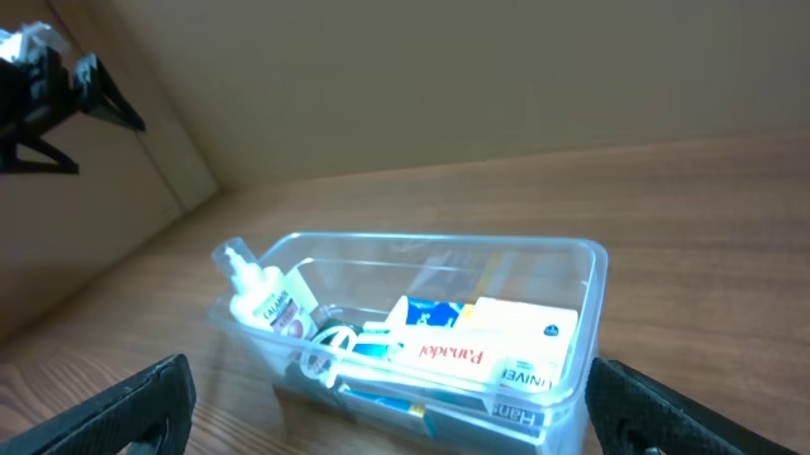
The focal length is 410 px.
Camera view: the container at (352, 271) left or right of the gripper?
left

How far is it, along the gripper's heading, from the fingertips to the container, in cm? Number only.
30.4

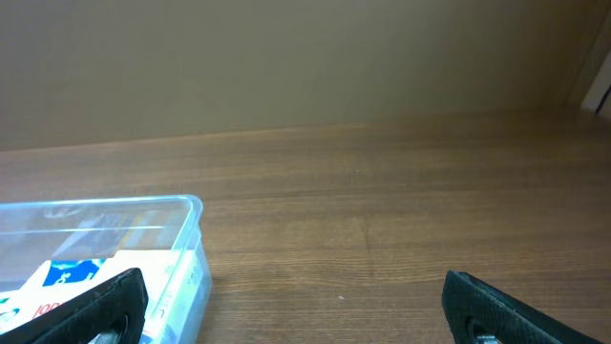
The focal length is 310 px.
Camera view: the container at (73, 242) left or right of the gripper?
left

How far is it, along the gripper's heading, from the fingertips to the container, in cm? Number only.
18.3

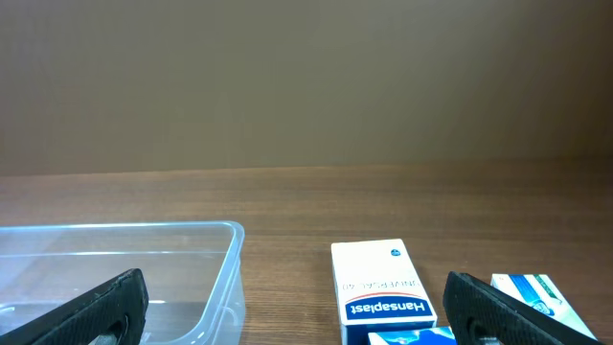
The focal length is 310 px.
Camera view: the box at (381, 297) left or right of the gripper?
right

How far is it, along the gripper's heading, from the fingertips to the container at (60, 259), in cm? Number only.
17.8

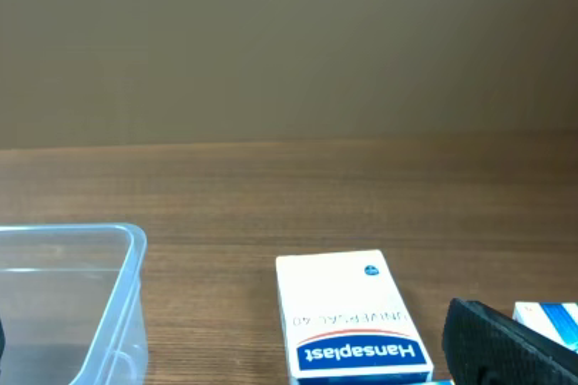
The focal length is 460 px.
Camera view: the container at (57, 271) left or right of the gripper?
left

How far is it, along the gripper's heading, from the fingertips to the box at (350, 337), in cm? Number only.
13.6

